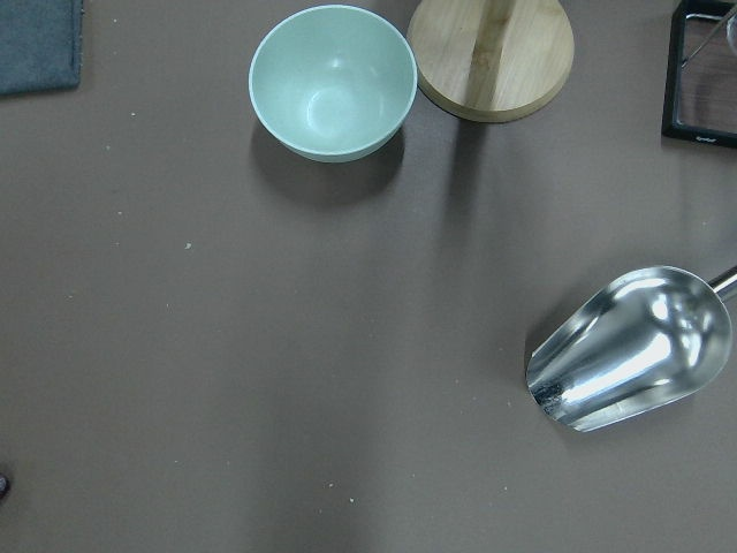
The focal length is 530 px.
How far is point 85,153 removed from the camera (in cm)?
47.8

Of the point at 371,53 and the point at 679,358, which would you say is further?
the point at 371,53

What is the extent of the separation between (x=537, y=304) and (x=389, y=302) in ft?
0.40

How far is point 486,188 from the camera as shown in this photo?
1.513 ft

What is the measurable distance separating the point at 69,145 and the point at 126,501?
1.022 ft

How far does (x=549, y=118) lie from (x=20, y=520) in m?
0.55

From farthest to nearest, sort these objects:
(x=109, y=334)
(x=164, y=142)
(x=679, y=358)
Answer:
(x=164, y=142), (x=109, y=334), (x=679, y=358)

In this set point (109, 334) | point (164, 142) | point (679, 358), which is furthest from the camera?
point (164, 142)

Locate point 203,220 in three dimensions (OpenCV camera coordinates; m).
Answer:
(-0.144, -0.047, 0.461)

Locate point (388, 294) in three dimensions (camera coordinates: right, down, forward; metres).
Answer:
(0.016, 0.016, 0.443)

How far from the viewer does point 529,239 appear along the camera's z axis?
17.73 inches

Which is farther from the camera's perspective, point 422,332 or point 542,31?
point 542,31

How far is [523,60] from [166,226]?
1.136 ft

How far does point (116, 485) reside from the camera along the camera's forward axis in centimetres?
41.5

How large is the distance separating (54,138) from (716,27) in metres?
0.59

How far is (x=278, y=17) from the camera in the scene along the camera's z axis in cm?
50.4

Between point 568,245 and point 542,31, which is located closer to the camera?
point 568,245

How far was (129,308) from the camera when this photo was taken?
0.45 m

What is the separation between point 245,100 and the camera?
0.49 meters

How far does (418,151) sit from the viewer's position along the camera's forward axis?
18.52 inches

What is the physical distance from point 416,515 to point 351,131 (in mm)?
317

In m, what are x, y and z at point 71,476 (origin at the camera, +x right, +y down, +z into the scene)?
(-0.234, 0.159, 0.418)

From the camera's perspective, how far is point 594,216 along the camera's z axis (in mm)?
453
